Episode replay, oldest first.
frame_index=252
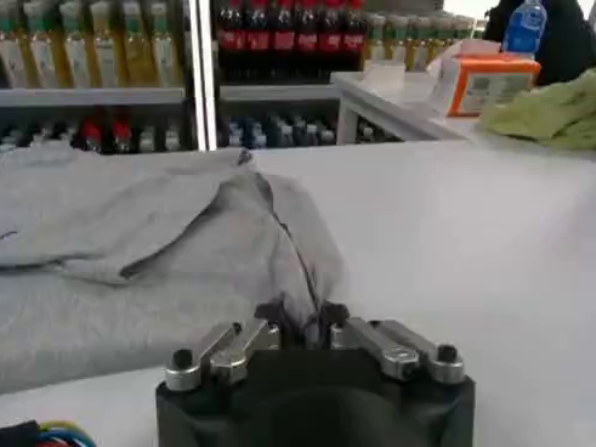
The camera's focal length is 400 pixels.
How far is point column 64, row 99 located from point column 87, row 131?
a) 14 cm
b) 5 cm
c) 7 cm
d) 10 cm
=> d
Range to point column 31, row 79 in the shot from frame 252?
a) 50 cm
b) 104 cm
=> b
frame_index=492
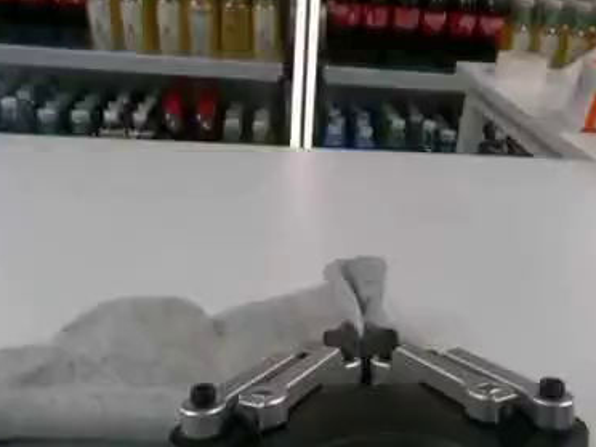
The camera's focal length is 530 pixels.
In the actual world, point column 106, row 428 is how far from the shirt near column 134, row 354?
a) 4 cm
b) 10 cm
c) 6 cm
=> c
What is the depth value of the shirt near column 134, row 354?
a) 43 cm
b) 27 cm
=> b
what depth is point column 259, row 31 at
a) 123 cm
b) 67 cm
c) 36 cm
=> a
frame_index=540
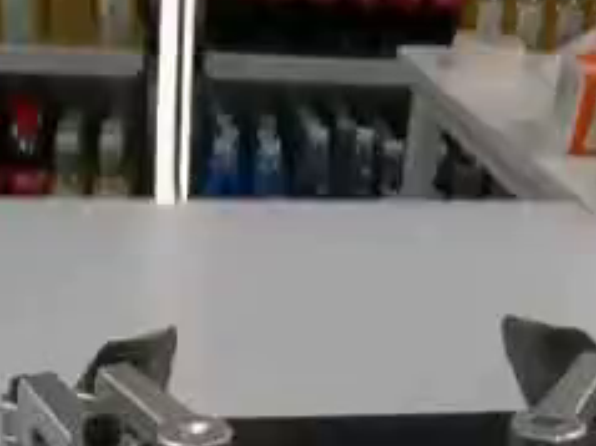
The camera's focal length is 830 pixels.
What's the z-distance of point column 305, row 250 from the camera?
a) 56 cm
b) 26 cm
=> a
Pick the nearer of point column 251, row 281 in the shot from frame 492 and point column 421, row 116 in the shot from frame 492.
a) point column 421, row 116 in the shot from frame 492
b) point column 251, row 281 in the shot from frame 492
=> b
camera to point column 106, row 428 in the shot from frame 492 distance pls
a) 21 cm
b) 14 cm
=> a
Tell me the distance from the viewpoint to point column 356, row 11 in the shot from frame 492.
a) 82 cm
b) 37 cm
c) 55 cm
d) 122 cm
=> d
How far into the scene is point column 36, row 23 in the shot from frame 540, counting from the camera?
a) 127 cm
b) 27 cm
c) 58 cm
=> a
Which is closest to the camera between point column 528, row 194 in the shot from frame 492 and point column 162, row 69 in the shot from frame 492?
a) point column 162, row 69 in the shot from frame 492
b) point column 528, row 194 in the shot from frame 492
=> b
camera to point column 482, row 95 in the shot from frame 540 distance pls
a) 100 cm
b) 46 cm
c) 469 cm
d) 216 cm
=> a
